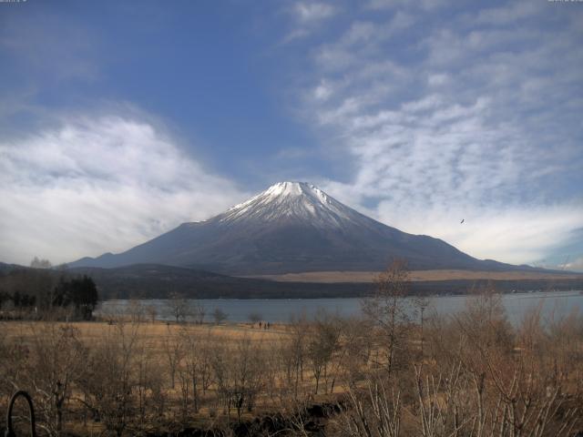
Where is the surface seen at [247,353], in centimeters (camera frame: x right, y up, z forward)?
(-194, -595, 2091)

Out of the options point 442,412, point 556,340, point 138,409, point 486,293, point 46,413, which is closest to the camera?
point 442,412

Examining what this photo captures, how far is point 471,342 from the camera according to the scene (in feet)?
44.8

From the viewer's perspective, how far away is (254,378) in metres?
21.9

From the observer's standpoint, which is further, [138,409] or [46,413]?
[138,409]

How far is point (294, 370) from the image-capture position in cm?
2692

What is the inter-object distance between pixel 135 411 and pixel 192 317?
6310cm

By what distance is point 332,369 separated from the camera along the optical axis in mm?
28359

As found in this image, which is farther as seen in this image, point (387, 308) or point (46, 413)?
point (387, 308)

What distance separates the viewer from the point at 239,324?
67.4m

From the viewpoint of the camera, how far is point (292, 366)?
26.3m

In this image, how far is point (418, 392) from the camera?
15.2 feet

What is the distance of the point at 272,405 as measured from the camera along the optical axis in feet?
72.2

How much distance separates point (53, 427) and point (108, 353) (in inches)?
171

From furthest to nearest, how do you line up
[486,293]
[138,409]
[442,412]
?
[486,293] > [138,409] > [442,412]

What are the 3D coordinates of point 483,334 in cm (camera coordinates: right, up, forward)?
(618, -374, 1534)

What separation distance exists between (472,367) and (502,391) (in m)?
3.62

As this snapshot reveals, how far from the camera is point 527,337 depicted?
31.0 ft

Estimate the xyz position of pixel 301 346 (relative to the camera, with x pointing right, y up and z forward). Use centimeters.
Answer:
(53, -708, 2631)

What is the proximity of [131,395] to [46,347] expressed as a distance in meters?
5.88

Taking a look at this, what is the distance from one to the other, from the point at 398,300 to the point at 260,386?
726 centimetres

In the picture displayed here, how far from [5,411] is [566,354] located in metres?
17.2
